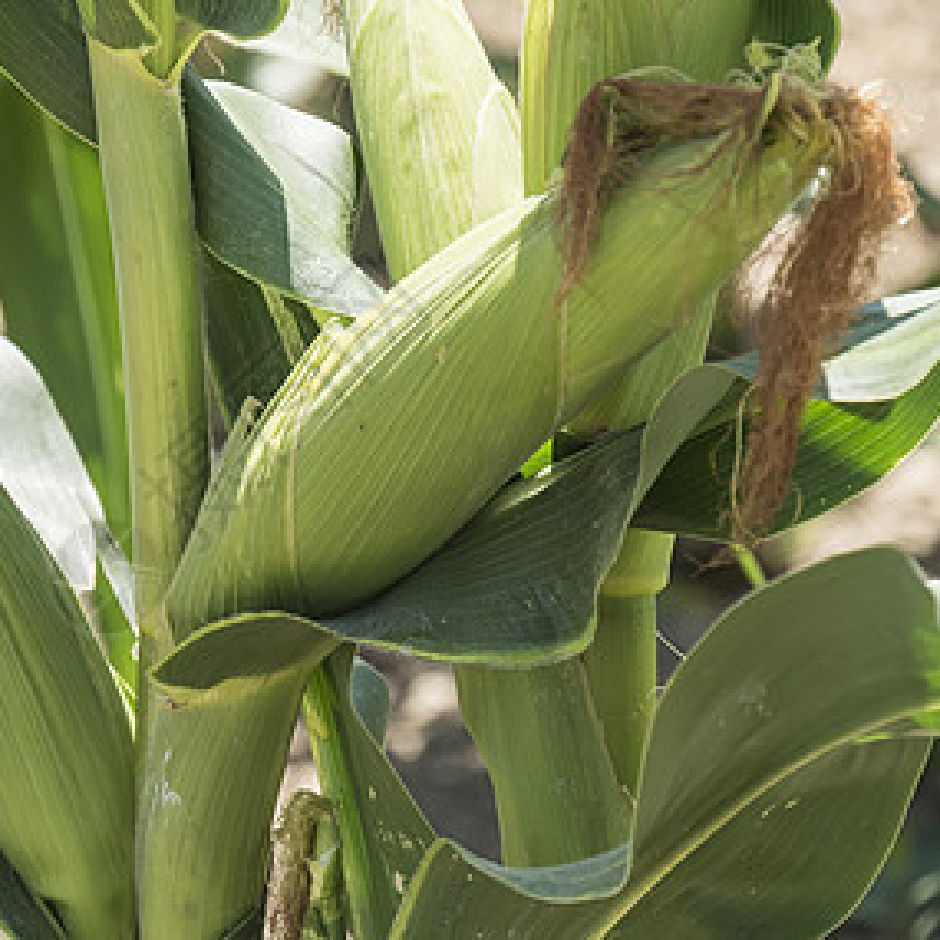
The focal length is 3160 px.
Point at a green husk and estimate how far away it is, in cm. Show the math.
Location: (493, 357)
Opposite edges: (176, 615), (809, 87)
Size in the image = √((809 - 176)² + (615 - 87)²) = 824 px
Real size ≈ 21.8 cm
Depth = focal length × real size / size in the image = 3160 × 21.8 / 824 = 83.6 cm
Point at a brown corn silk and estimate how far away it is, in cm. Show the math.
Location: (806, 255)
Opposite edges: (710, 87), (773, 522)
Size in the image = √((773 - 710)² + (522 - 87)²) = 440 px
Real size ≈ 11.3 cm
Depth = focal length × real size / size in the image = 3160 × 11.3 / 440 = 81.2 cm
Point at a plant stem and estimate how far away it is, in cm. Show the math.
Location: (156, 318)
Opposite edges: (130, 54), (169, 641)
Size in the image = √((169 - 130)² + (641 - 54)²) = 588 px
Real size ≈ 17.4 cm
Depth = focal length × real size / size in the image = 3160 × 17.4 / 588 = 93.5 cm
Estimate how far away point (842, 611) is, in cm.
80.0
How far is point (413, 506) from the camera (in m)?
0.860
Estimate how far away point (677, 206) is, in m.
0.793
